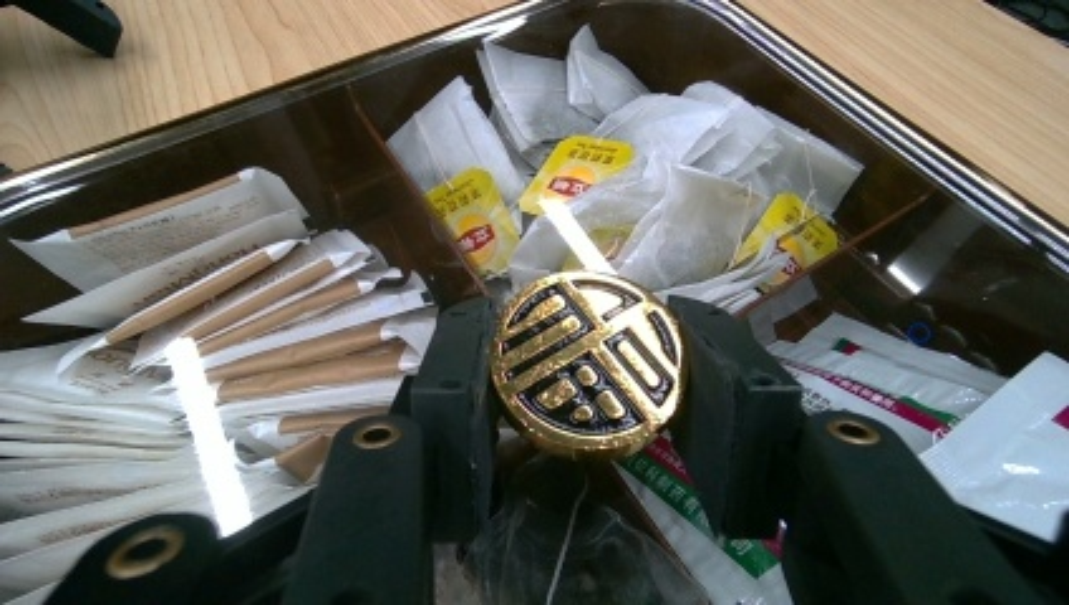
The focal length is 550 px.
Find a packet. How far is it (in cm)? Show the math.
Pixel: (92, 253)
Edges: (152, 203), (168, 256)
Size in the image = √((168 − 152)² + (256 − 203)²) = 55 px
Physical size ≈ 1.5 cm
Depth = focal length × physical size ÷ size in the image = 550 × 1.5 ÷ 55 = 15.0 cm
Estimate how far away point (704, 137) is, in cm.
16.4
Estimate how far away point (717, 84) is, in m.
0.180
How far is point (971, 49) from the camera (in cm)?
27.8
